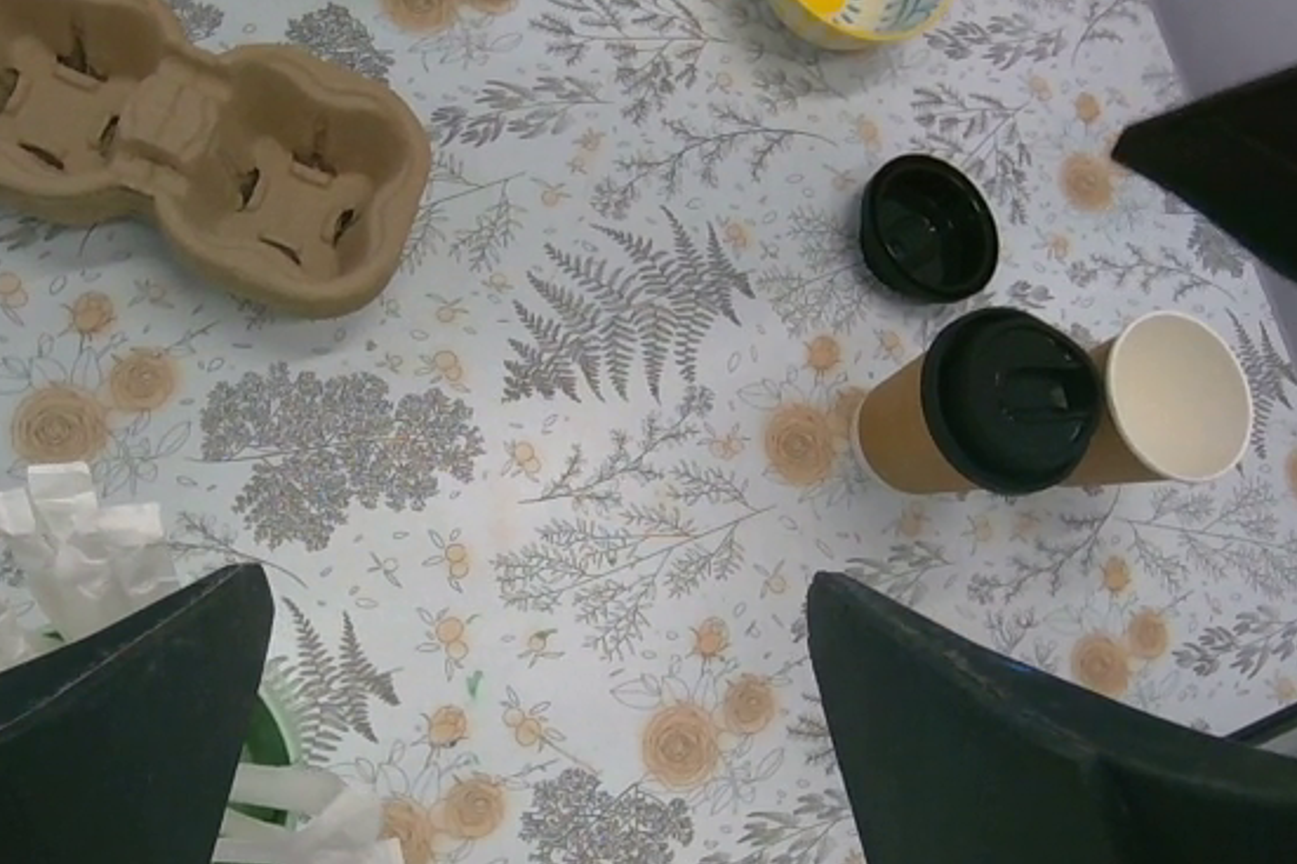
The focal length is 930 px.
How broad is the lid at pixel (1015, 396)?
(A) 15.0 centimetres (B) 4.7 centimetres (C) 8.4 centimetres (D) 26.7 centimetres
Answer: C
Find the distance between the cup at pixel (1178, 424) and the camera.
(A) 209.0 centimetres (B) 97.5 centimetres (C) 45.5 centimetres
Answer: C
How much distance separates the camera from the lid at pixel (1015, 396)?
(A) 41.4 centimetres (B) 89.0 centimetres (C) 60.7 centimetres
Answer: A
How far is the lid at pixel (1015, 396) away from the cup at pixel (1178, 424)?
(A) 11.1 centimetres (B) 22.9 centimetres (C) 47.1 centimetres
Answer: A
